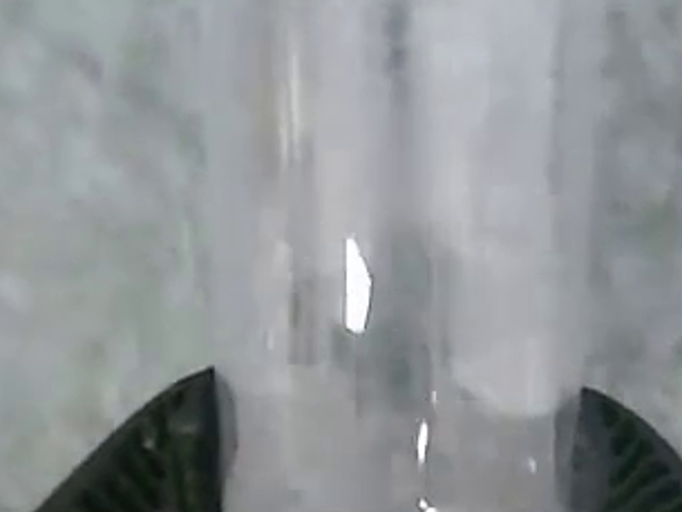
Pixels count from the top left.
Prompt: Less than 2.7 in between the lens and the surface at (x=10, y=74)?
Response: no

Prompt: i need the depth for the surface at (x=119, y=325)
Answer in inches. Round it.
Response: The depth is 5 in.

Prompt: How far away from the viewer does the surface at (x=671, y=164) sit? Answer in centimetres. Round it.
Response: 13 cm from the camera.

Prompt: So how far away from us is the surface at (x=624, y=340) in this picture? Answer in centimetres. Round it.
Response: The depth is 13 cm.

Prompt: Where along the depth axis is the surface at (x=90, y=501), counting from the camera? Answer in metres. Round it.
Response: Roughly 0.11 m.

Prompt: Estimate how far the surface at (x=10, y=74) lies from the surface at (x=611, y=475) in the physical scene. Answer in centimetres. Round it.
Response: About 8 cm, straight-line.

